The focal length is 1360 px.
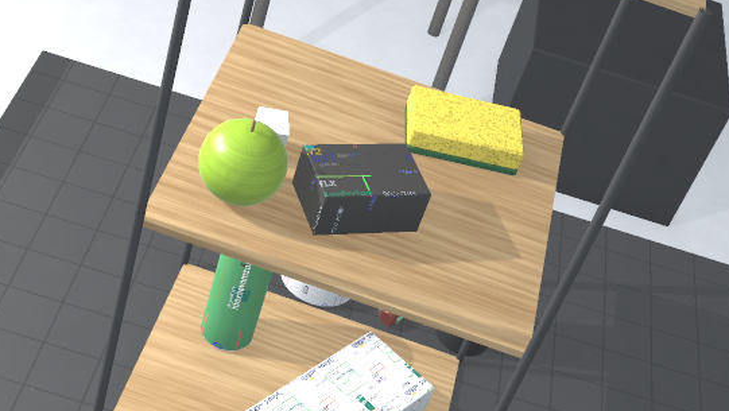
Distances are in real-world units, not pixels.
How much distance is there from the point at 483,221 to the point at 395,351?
1.120 ft

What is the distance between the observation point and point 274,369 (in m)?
1.35

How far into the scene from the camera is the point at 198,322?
1.37 m

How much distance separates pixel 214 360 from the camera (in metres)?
1.34

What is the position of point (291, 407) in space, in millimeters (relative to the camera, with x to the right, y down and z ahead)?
(-68, 189, 1275)

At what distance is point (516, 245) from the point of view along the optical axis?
1100mm

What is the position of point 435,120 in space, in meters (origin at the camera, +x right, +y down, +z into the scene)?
(0.060, -0.072, 1.152)

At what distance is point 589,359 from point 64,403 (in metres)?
0.57

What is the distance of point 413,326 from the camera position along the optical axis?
1.46 meters

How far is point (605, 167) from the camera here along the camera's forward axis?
2702mm

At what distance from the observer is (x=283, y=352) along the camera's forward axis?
4.508 feet

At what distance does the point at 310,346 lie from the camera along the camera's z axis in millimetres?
1389

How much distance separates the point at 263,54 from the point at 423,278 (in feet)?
0.92

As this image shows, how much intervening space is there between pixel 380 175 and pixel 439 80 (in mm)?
1651

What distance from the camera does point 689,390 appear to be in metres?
1.50

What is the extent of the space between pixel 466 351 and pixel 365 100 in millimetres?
352

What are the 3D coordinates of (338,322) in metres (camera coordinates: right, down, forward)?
(-0.027, 0.123, 1.425)
